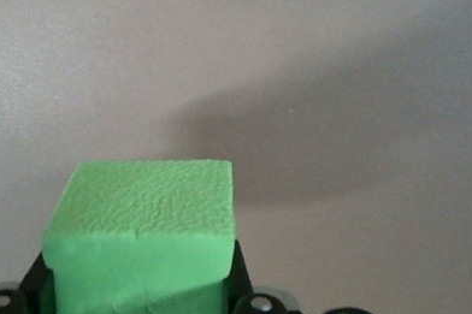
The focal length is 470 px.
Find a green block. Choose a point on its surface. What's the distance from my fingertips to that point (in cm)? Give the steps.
Where the fingertips would meet: at (143, 276), depth ≈ 16.4 cm
Green block: at (140, 233), depth ≈ 13.1 cm
Forward = object depth - fingertip depth = 13.1 - 16.4 = -3.3 cm
Right of the fingertips ≈ 0.1 cm
Down from the fingertips ≈ -2.5 cm
Total distance = √(forward² + right² + down²) = √((-3.3)² + 0.1² + (-2.5)²) = 4.1 cm
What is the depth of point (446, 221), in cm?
25.4
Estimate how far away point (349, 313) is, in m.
0.108
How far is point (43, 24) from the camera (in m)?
0.247
